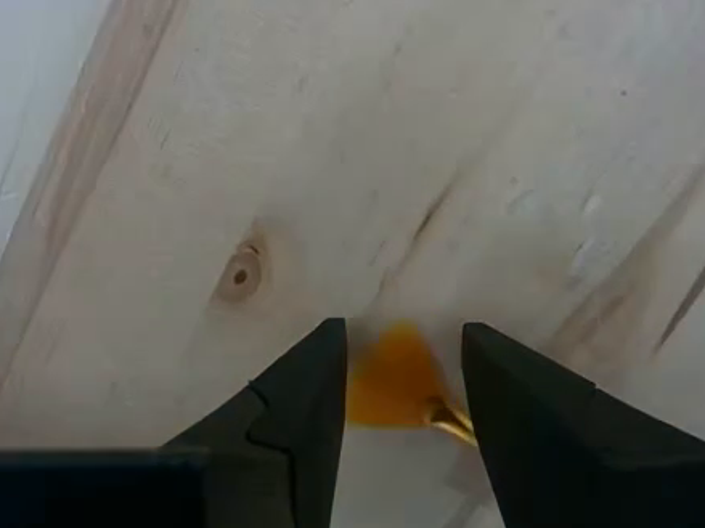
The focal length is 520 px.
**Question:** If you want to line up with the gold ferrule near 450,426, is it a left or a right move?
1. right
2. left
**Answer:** 1.

